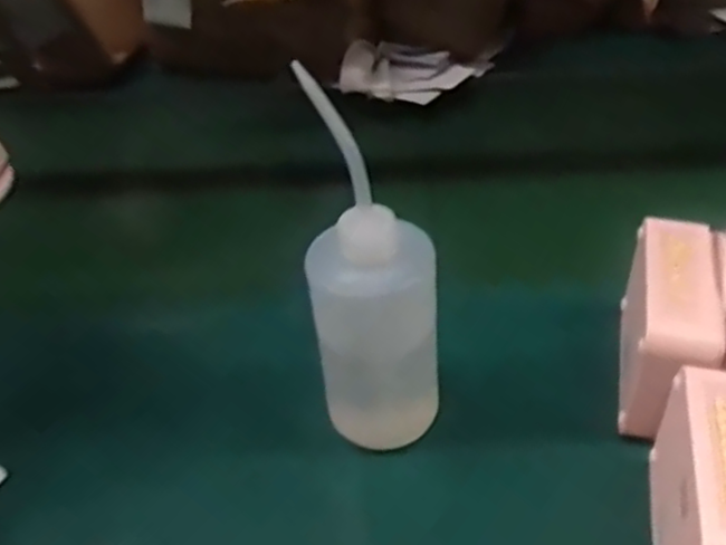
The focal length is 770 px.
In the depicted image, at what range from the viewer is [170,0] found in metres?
0.872

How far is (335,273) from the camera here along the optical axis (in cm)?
44.0

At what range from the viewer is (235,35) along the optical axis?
2.743ft

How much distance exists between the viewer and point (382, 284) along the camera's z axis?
42.9 centimetres

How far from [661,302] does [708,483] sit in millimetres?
132

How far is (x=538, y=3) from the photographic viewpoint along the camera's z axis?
943 mm

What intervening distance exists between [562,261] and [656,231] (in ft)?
0.876

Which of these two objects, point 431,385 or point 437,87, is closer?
point 431,385

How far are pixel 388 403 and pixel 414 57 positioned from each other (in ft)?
1.816

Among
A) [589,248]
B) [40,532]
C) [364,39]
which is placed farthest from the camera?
[364,39]

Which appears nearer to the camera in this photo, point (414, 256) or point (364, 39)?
point (414, 256)

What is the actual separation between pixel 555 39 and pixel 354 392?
0.650 metres

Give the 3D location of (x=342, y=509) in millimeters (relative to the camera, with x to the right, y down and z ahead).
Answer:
(-14, 160, 521)

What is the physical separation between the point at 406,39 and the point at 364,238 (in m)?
0.580

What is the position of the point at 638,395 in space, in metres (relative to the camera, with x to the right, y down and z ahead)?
(0.171, 0.077, 0.480)

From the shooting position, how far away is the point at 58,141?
1025 millimetres

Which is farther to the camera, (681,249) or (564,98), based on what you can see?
(564,98)

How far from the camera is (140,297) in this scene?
0.811 m

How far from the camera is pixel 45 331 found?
727mm

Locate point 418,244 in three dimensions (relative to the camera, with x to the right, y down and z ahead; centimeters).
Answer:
(3.1, -1.6, 43.9)

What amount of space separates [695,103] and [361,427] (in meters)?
0.697

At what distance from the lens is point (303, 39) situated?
845 millimetres

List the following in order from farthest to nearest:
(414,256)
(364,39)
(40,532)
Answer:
(364,39) > (40,532) > (414,256)
